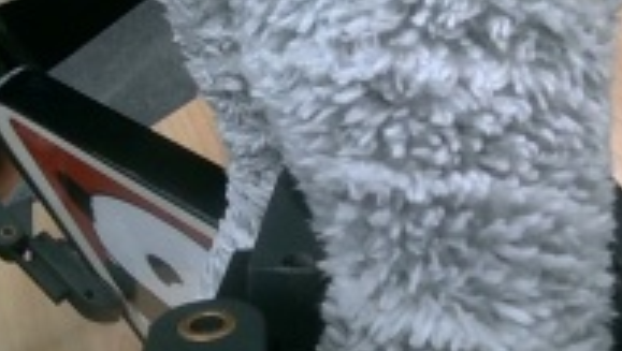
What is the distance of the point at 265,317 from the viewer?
0.079 metres

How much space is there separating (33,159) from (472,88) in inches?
6.43

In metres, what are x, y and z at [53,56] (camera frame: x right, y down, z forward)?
(-0.485, -0.227, 1.383)

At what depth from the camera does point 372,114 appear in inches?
2.81

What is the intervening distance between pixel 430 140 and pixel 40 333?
49.8 centimetres

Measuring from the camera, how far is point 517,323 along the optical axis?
69 mm

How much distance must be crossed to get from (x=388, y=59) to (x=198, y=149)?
1.499 ft

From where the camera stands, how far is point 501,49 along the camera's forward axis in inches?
2.69

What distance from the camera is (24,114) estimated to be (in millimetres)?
182

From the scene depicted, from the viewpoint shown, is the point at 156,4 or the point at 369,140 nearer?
the point at 369,140

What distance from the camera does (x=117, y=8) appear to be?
4.549 ft

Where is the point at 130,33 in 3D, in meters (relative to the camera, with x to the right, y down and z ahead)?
(-0.347, -0.277, 1.406)

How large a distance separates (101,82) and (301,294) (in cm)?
137.3

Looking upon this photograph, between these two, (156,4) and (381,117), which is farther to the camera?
(156,4)

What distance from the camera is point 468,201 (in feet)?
0.227

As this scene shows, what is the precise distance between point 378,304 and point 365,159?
15mm

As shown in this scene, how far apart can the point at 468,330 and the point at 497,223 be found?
0.037ft

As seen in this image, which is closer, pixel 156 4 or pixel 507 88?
pixel 507 88

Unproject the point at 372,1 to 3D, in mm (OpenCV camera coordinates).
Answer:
(6, -17, 70)

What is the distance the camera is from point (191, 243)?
0.169 meters

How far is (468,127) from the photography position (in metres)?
0.069
